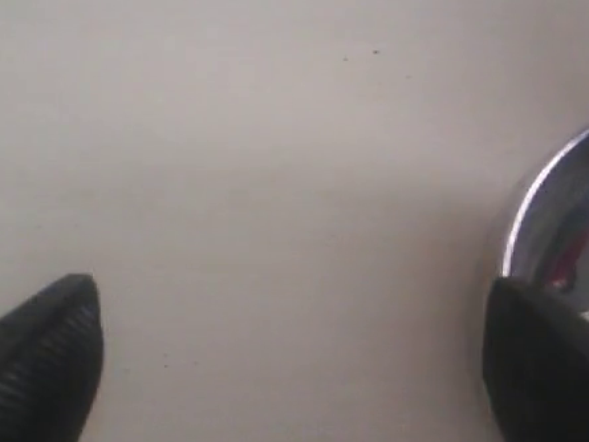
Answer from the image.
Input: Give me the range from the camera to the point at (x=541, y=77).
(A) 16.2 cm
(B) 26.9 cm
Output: (B) 26.9 cm
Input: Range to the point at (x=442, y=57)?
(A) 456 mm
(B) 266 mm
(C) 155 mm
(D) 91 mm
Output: (B) 266 mm
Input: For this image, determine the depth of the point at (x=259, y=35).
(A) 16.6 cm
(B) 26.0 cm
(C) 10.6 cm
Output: (B) 26.0 cm
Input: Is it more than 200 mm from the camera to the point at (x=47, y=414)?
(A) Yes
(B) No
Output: (B) No
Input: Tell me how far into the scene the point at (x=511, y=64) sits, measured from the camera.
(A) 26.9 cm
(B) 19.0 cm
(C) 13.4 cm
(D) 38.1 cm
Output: (A) 26.9 cm
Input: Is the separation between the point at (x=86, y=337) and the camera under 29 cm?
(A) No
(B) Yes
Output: (B) Yes
